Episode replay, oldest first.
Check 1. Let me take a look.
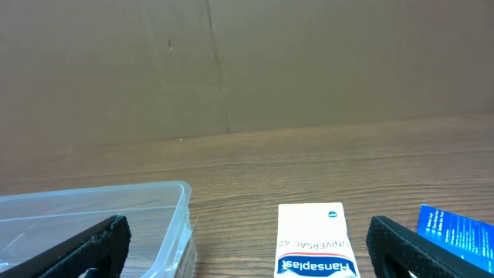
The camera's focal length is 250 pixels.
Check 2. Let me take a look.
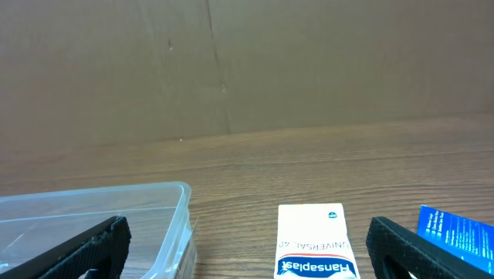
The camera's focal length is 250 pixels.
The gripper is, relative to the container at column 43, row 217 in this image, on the right.
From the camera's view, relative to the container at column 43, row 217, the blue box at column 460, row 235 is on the right.
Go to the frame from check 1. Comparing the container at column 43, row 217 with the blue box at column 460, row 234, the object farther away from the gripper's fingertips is the container.
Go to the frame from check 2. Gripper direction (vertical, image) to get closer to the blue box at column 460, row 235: down.
